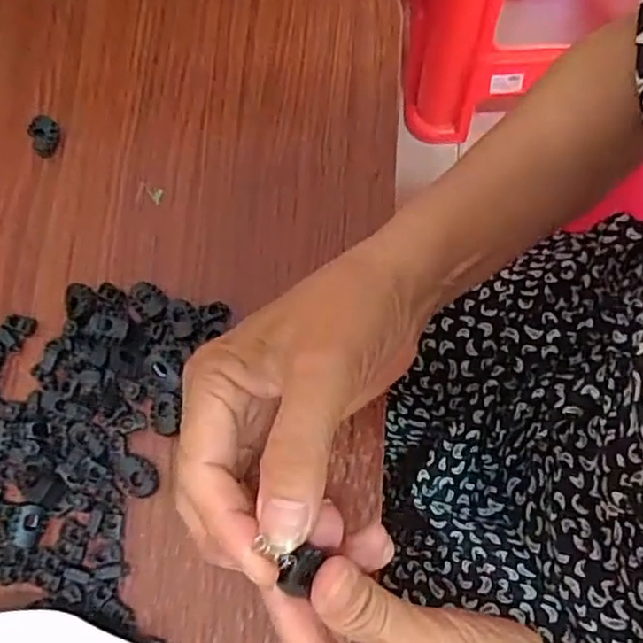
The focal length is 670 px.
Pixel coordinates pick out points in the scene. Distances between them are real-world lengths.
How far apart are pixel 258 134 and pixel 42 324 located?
165 mm

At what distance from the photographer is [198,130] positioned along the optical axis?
0.41 metres

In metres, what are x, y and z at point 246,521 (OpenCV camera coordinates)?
(-0.025, 0.066, 0.217)

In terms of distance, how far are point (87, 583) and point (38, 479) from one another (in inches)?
2.26

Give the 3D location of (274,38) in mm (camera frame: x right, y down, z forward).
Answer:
(-28, -169, 423)

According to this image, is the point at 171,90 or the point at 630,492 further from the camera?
the point at 171,90

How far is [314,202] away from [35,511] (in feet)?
0.73

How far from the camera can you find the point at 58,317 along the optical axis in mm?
385

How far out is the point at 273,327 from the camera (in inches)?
9.49

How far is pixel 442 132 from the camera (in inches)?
37.91

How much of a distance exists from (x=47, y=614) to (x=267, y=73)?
32.1cm

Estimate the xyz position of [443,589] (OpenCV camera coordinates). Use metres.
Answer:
(0.078, 0.171, 0.409)

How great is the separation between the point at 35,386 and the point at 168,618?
140 millimetres

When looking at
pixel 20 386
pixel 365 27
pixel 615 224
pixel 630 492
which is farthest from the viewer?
pixel 615 224

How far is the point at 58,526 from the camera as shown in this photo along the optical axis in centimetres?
33.7

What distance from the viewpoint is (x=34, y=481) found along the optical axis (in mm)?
339

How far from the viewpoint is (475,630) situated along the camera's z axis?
0.743 ft

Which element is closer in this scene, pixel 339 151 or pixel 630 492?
pixel 630 492

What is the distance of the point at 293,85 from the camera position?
16.35 inches

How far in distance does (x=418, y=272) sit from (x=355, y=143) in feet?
0.54

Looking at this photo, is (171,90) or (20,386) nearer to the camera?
(20,386)

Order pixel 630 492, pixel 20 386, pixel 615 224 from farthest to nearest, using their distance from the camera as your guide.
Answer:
pixel 615 224 > pixel 20 386 > pixel 630 492

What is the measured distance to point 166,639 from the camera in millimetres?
322
